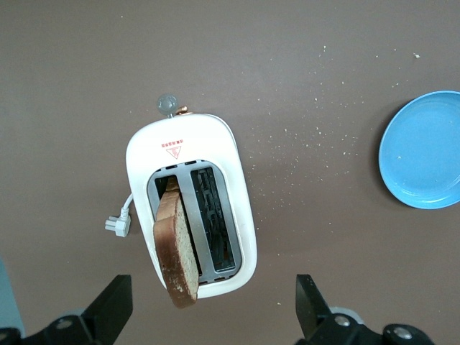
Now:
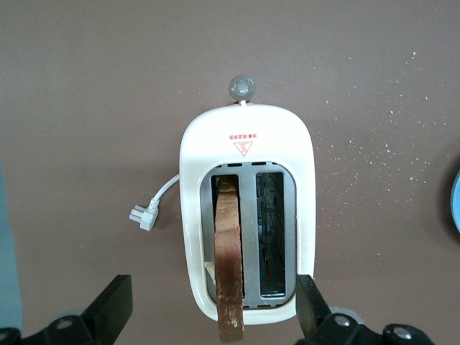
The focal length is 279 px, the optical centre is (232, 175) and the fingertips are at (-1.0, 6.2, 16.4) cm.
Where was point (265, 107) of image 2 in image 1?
[188, 116]
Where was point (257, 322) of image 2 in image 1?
[216, 293]
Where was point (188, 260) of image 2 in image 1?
[149, 251]
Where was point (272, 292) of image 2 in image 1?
[225, 267]
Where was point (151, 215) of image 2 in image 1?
[123, 223]
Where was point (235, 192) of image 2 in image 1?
[177, 189]
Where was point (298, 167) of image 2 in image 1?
[222, 160]
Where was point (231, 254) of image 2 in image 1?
[166, 235]
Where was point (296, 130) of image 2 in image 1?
[216, 131]
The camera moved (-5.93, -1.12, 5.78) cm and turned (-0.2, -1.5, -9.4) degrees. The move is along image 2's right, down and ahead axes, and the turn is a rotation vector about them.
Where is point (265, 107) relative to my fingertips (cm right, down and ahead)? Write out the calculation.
Same point in image 1: (188, 116)
Lens distortion: small
Corrected for the turn = (188, 116) rotated by (0.2, 1.5, 9.4) degrees = (206, 109)
Shift in x = 206 - 265 = -59 px
Pixels from centre = 206 - 232 = -26 px
Depth = (focal length * move right - pixels from centre * move ahead) / shift = (279 * (-5.93) - (-26) * 5.78) / (-59) = (-1654.47 - (-150.28)) / (-59) = -1504.19 / (-59) = 25.5 cm
Right of the camera = (x - centre x) * depth / focal length = (265 - 232) * 25.5 / 279 = 3.0 cm
Down from the camera = (y - centre y) * depth / focal length = (107 - 175) * 25.5 / 279 = -6.2 cm
From the fingertips = (right, down, depth) - fingertips = (3.0, -6.2, 25.5) - (-1.0, 6.2, 16.4) = (4.0, -12.4, 9.1) cm
Between the fingers? no
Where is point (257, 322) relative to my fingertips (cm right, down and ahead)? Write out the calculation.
Same point in image 1: (216, 293)
Lens distortion: small
Corrected for the turn = (216, 293) rotated by (0.2, 1.5, 9.4) degrees = (204, 288)
Shift in x = 204 - 257 = -53 px
Pixels from centre = 204 - 232 = -28 px
Depth = (focal length * move right - pixels from centre * move ahead) / shift = (279 * (-5.93) - (-28) * 5.78) / (-53) = (-1654.47 - (-161.84)) / (-53) = -1492.63 / (-53) = 28.2 cm
Right of the camera = (x - centre x) * depth / focal length = (257 - 232) * 28.2 / 279 = 2.5 cm
Down from the camera = (y - centre y) * depth / focal length = (322 - 175) * 28.2 / 279 = 14.9 cm
From the fingertips = (right, down, depth) - fingertips = (2.5, 14.9, 28.2) - (-1.0, 6.2, 16.4) = (3.5, 8.7, 11.8) cm
Between the fingers? no
